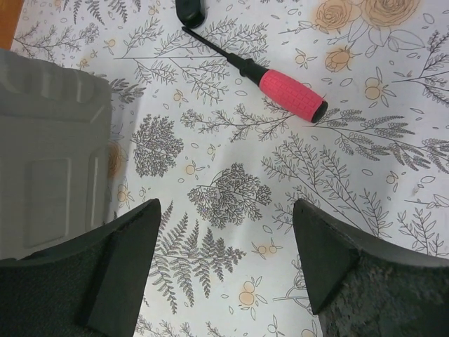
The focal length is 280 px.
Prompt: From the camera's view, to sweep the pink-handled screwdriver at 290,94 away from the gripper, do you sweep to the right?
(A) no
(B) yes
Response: B

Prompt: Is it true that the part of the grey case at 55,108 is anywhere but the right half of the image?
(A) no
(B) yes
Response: B

